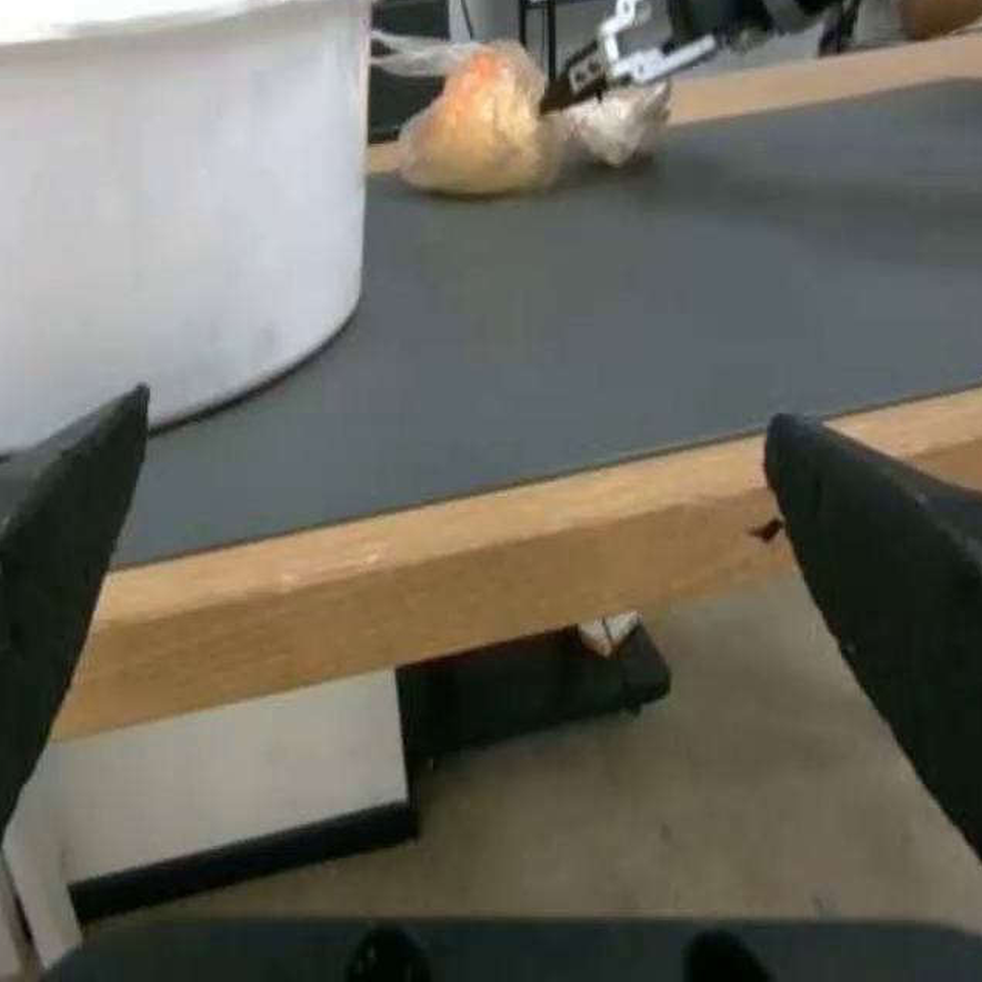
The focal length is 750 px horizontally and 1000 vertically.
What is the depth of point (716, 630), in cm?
137.7
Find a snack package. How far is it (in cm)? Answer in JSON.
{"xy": [481, 141], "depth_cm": 41.7}
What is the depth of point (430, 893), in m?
1.043
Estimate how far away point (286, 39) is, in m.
0.212
